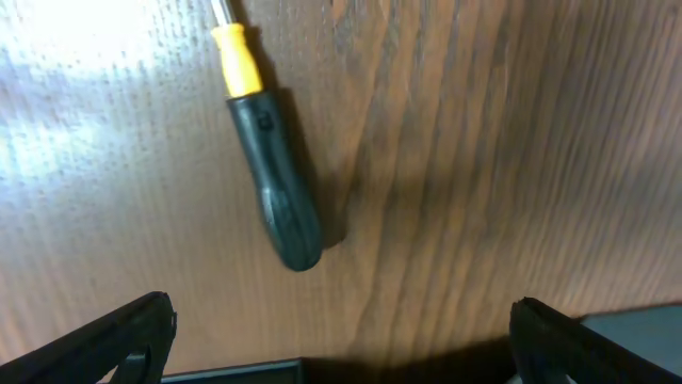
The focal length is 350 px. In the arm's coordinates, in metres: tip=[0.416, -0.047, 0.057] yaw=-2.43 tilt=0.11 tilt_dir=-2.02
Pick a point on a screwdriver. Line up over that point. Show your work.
Screwdriver: pixel (288, 207)
Where the gripper would land: (326, 206)
Offset right in the image ≈ -0.016 m
Offset up in the image ≈ 0.007 m
Image right, in the arm's axes = (cos(yaw), sin(yaw)) = (cos(-2.43), sin(-2.43)) = (-0.757, -0.653)
Image up, in the arm's axes = (-sin(yaw), cos(yaw)) = (0.653, -0.757)
Move = offset right × image right + offset up × image up = -0.016 × (-0.757, -0.653) + 0.007 × (0.653, -0.757) = (0.017, 0.005) m
Target = tip + move = (0.416, -0.047) + (0.017, 0.005) = (0.433, -0.042) m
Distance to move = √(0.017² + 0.005²) = 0.018 m
Already lined up (within 0.02 m)? 0.018 < 0.02, so yes
